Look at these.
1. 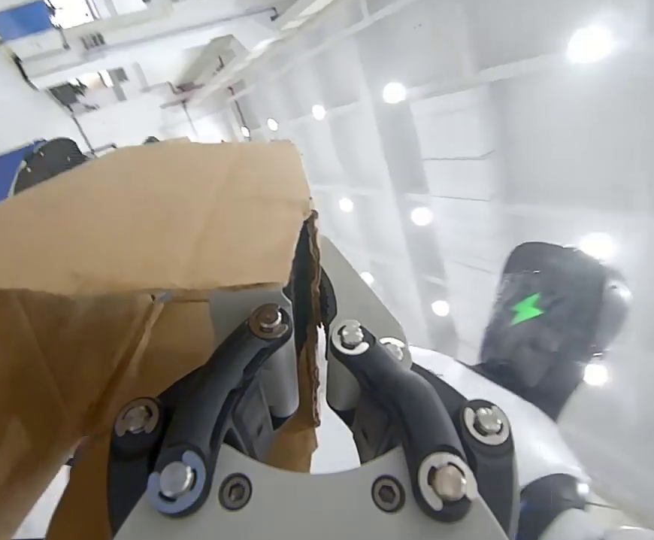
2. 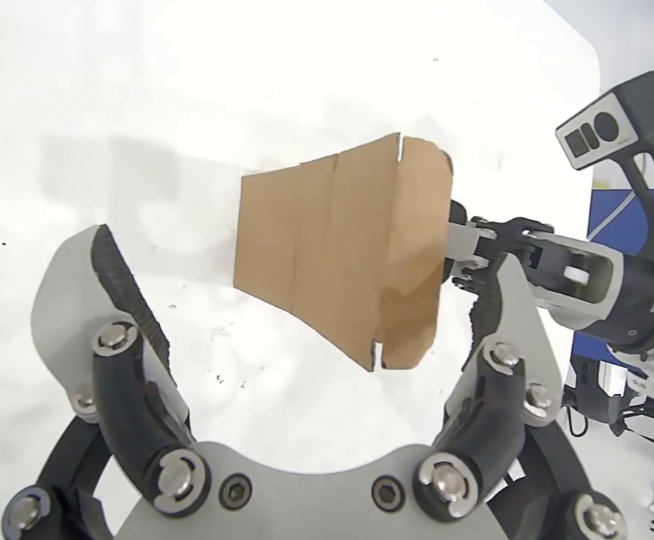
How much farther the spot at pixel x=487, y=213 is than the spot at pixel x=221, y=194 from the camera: 0.20 m.
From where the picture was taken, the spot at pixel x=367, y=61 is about 0.29 m away.
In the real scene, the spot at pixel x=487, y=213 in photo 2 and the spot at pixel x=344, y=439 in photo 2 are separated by 0.30 m, point to point.
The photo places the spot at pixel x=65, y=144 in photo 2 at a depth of 0.18 m.
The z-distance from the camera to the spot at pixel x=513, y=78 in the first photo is 3.96 m.
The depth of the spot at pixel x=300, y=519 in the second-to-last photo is 0.06 m.
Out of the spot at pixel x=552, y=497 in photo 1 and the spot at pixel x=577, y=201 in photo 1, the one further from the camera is the spot at pixel x=577, y=201 in photo 1.
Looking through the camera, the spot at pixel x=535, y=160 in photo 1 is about 4.17 m away.
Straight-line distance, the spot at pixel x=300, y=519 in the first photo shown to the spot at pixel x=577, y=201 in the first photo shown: 4.94 m.
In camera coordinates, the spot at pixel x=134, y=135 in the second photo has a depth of 0.20 m.
